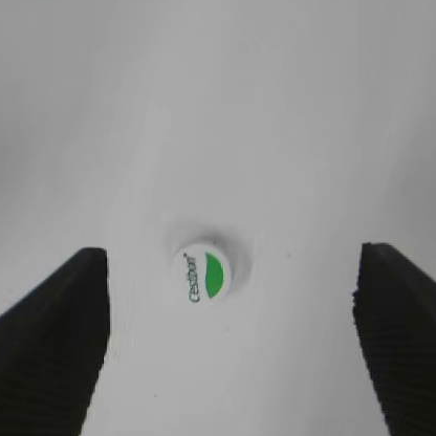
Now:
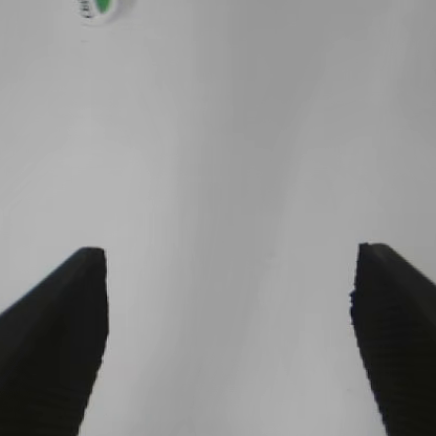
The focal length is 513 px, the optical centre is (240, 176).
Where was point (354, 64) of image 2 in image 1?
out of view
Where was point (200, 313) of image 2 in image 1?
out of view
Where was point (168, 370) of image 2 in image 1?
out of view
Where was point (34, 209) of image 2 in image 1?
out of view
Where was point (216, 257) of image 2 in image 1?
out of view
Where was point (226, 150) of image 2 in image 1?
out of view
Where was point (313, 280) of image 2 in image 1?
out of view
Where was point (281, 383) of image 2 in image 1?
out of view
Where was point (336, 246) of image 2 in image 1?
out of view
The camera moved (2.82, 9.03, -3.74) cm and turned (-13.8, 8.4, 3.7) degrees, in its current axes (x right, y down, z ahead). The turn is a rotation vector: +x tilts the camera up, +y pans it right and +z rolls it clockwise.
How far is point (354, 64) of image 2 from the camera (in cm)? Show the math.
In image 1: out of view, so can't triangulate
Depth: about 31.3 cm
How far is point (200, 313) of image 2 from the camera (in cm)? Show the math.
In image 1: out of view, so can't triangulate
Depth: about 34.3 cm
